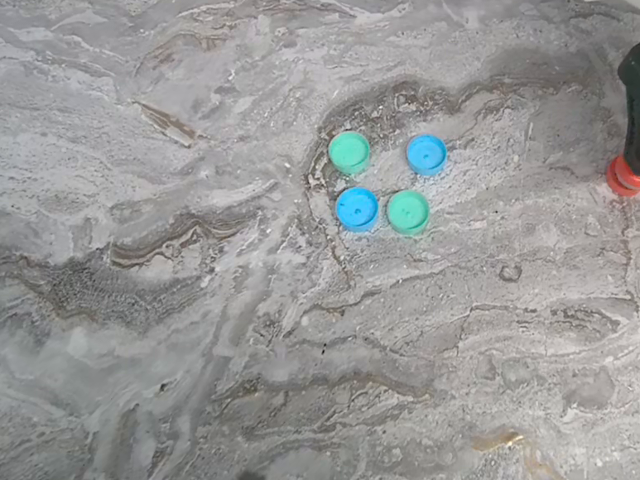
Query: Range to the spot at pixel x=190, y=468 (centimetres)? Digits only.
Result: 30.8
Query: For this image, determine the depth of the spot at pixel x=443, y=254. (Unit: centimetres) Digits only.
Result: 33.2
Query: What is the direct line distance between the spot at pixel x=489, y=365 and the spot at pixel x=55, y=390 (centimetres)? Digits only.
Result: 23.2
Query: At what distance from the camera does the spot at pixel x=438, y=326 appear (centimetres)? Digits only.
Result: 31.6
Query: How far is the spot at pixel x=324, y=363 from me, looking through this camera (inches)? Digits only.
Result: 12.5
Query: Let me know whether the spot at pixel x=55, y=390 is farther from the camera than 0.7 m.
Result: No.
